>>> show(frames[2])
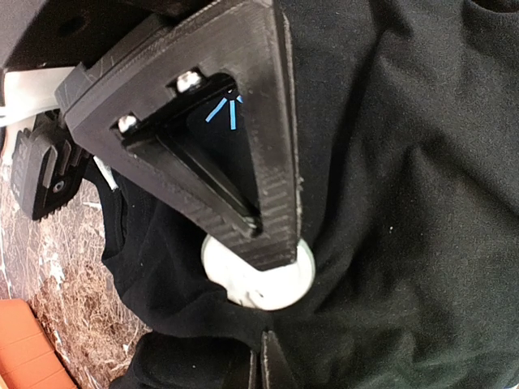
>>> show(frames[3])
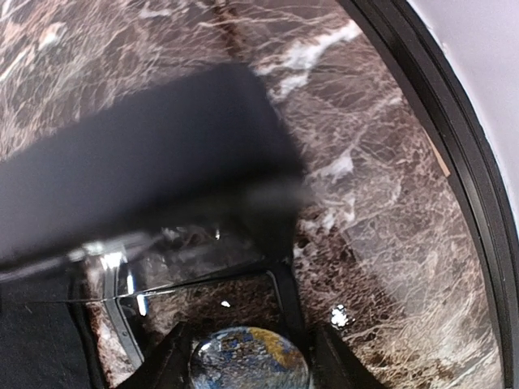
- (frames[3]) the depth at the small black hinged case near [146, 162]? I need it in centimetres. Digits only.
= 9.2
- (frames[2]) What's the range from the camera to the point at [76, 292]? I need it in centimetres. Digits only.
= 23.1
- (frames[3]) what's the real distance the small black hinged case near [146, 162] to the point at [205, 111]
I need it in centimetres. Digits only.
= 2.7
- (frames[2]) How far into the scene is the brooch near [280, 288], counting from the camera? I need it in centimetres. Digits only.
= 10.0
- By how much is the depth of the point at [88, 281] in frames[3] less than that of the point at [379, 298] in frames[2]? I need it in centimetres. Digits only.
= 4.1
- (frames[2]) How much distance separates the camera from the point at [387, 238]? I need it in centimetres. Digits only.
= 13.8
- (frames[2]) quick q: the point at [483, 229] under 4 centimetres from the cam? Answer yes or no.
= No
